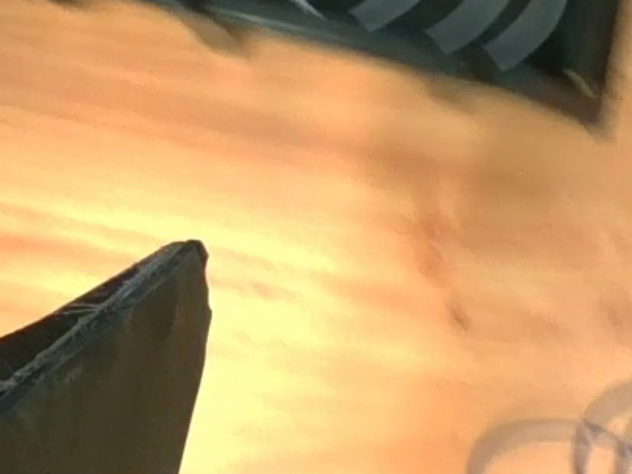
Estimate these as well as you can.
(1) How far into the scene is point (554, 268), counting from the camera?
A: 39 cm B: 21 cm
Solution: A
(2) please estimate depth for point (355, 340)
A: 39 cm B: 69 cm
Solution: A
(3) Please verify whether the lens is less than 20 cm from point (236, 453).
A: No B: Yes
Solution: A
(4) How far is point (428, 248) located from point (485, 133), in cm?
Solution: 5 cm
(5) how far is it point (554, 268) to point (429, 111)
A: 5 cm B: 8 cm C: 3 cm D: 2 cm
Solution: B
